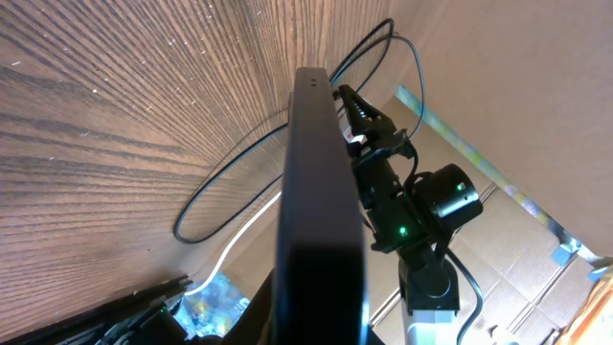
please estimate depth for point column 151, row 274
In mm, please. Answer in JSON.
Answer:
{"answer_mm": 411}
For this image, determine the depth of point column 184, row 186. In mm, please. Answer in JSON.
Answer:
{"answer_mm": 290}
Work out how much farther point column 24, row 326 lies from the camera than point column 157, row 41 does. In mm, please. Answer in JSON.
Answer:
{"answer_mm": 102}
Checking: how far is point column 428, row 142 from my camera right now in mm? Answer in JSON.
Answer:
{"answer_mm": 1040}
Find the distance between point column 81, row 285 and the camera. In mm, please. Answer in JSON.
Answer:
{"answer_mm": 273}
